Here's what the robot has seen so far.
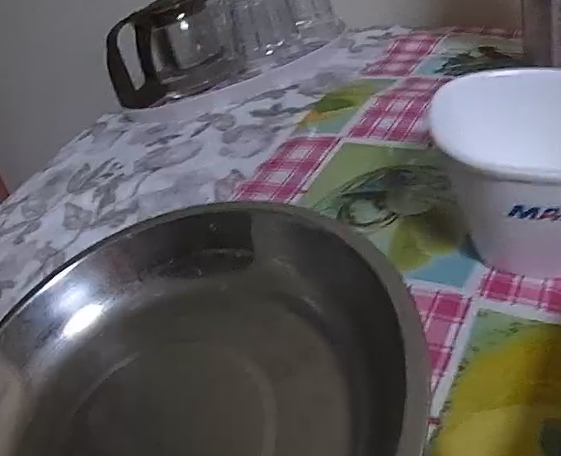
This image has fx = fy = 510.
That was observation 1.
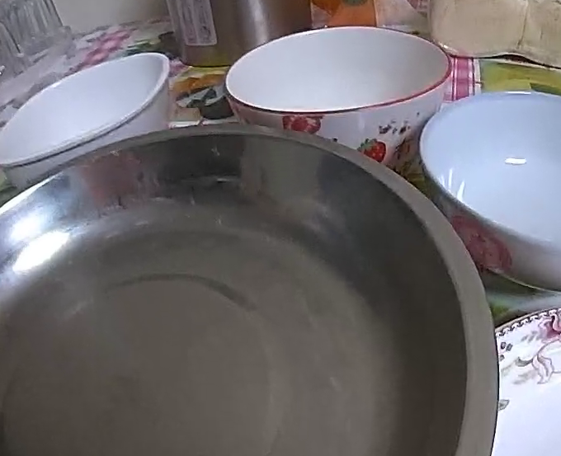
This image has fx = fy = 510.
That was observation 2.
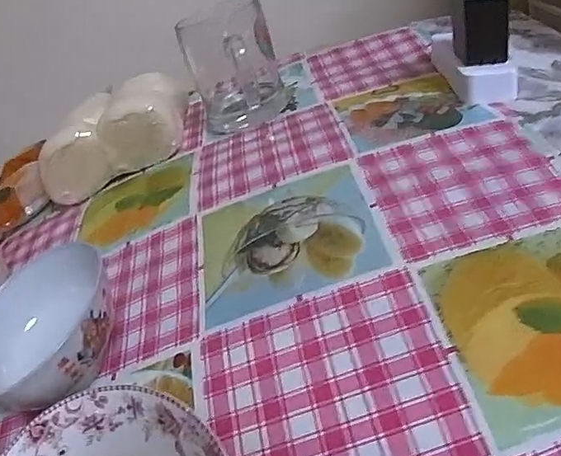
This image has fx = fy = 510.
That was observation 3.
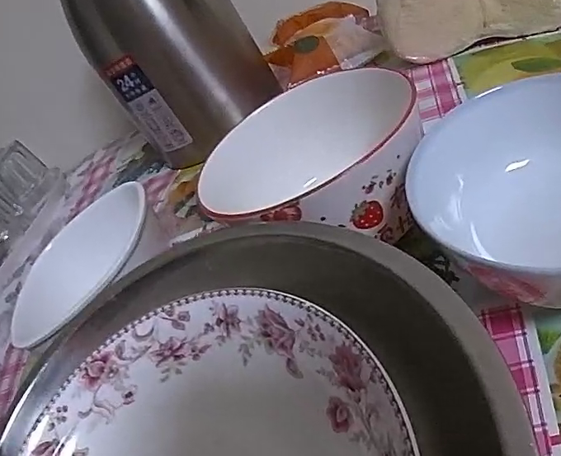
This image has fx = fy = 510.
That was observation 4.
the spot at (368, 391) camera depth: 130mm.
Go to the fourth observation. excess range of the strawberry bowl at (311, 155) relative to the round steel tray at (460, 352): 167mm.
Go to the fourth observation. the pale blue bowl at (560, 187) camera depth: 188mm.
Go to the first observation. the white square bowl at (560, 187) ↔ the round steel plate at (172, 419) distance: 173mm.
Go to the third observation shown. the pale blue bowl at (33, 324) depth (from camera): 310mm.
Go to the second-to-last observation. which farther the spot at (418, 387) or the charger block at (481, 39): The charger block at (481, 39).
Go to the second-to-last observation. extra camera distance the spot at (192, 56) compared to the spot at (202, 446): 255mm.
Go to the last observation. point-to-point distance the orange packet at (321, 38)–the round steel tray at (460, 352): 339mm.
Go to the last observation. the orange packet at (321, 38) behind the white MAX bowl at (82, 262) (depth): 70mm.
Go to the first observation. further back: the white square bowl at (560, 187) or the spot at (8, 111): The spot at (8, 111).
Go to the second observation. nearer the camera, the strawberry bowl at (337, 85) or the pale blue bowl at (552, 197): The pale blue bowl.
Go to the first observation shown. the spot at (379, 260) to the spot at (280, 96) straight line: 310mm.
